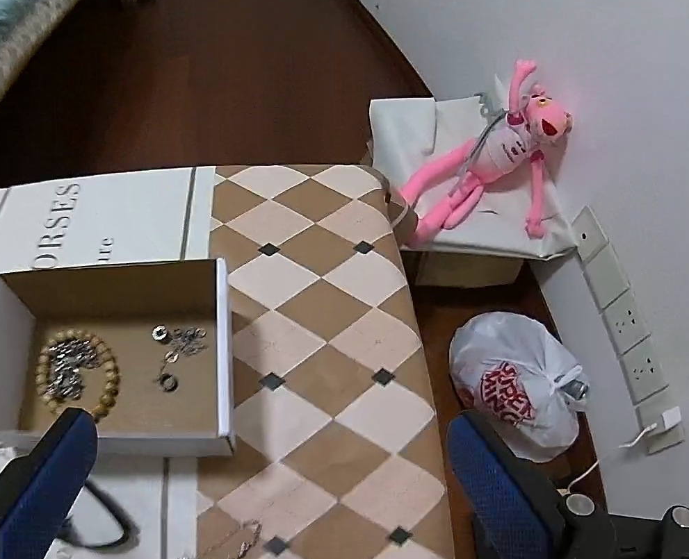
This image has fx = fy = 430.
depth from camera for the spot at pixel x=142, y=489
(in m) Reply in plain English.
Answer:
The spot at pixel x=142, y=489 is at a depth of 0.245m.
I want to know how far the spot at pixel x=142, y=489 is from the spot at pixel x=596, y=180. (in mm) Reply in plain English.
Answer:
Straight-line distance, the spot at pixel x=142, y=489 to the spot at pixel x=596, y=180: 791mm.
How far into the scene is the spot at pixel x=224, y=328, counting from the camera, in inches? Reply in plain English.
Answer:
The spot at pixel x=224, y=328 has a depth from the camera of 9.7in.
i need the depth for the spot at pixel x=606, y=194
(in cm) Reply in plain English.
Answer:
The spot at pixel x=606, y=194 is at a depth of 64.0cm.
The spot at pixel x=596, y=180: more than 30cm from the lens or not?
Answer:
Yes.
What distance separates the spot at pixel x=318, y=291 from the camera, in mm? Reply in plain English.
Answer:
The spot at pixel x=318, y=291 appears at a camera distance of 355mm.
